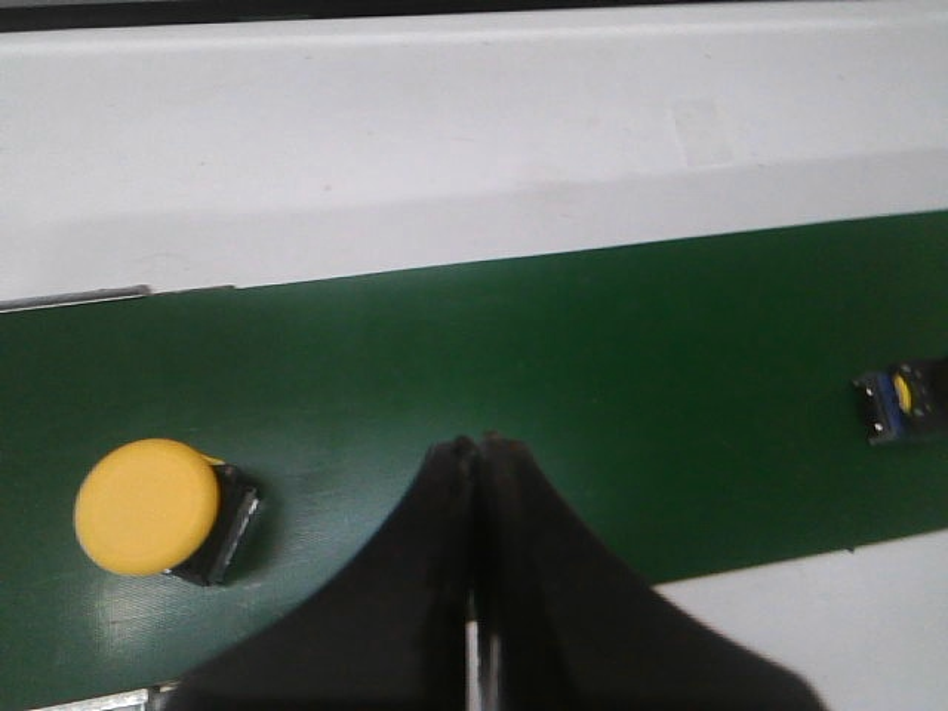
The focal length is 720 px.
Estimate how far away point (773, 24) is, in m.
0.482
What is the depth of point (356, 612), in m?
0.069
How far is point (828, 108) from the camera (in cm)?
46.1
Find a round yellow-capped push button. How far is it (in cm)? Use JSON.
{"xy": [150, 499], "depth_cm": 21.8}
